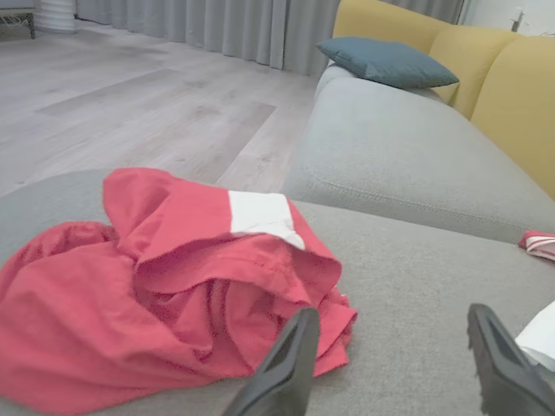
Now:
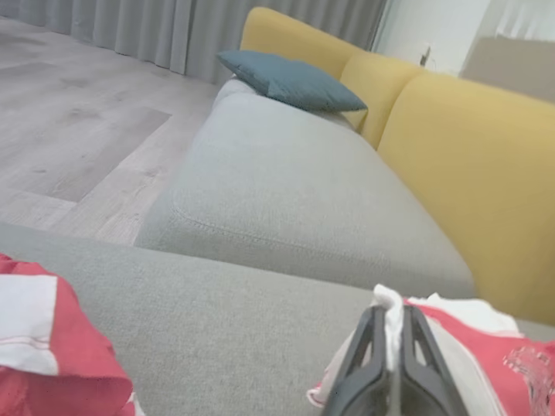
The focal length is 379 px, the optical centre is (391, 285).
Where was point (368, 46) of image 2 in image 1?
[454, 19]
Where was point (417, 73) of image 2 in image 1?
[510, 39]
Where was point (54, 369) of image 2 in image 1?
[302, 245]
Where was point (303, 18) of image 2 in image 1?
[390, 0]
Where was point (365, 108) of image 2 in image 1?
[456, 81]
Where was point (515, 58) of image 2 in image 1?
out of view
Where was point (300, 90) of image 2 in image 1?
[394, 69]
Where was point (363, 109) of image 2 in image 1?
[455, 82]
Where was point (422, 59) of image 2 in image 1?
[514, 25]
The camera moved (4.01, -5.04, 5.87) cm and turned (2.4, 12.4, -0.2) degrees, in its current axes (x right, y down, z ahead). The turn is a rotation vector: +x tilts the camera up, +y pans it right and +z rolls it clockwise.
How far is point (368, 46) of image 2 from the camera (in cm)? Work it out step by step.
In image 1: (454, 19)
Lens distortion: too large to triangulate
Depth by eye ≈ 325.4 cm
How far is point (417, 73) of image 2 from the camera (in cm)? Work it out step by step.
In image 1: (510, 39)
Lens distortion: small
With the camera's turn undone = (510, 39) rotated by (-2.4, -12.4, 0.2) degrees = (423, 71)
Disparity in x = 423 - 417 = 6 px, too small to triangulate
Depth by eye ≈ 147.9 cm
